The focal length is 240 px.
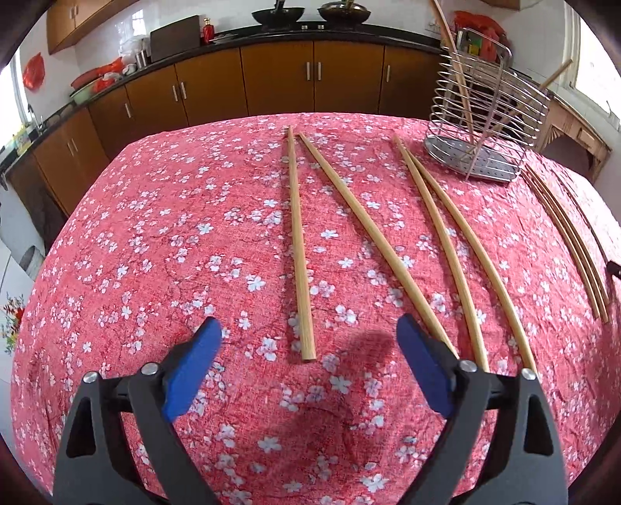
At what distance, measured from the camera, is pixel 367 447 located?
0.081 m

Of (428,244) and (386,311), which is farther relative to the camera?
(428,244)

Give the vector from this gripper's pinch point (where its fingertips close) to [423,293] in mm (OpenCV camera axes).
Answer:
(68, -10, 1)

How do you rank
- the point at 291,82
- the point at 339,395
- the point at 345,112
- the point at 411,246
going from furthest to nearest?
the point at 345,112 → the point at 291,82 → the point at 411,246 → the point at 339,395

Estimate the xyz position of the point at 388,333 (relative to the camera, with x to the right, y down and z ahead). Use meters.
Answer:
(0.042, 0.043, 0.117)

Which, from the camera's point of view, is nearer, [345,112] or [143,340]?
[143,340]

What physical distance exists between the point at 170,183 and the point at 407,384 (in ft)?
0.846

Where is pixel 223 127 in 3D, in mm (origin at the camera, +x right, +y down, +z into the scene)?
(-119, -171, 283)

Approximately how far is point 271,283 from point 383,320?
6.7 centimetres

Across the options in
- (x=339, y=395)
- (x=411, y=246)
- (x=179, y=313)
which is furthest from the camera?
(x=411, y=246)

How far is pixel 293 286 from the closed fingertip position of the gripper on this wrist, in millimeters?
19

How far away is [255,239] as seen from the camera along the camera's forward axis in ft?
0.519

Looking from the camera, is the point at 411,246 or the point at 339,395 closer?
the point at 339,395

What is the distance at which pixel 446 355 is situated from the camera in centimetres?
7.2

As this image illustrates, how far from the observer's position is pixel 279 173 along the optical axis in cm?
20.6

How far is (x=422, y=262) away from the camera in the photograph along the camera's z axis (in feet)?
0.475

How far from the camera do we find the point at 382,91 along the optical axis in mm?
1076

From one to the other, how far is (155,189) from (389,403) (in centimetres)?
26.2

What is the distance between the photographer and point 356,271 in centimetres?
14.2

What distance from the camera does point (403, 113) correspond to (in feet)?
3.881

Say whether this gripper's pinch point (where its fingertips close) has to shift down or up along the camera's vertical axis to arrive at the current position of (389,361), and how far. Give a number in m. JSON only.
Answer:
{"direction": "down", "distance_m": 0.020}

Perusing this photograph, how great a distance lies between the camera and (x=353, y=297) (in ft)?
0.430

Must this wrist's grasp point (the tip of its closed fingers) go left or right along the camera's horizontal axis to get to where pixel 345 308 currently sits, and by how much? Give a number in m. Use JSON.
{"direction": "right", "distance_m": 0.019}

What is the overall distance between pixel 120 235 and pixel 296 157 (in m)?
0.185

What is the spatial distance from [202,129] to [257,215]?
0.222 meters

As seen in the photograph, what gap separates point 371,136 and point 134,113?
154.9 centimetres

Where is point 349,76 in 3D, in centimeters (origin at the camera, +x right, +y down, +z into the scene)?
(21.1, -93.6, 101.1)
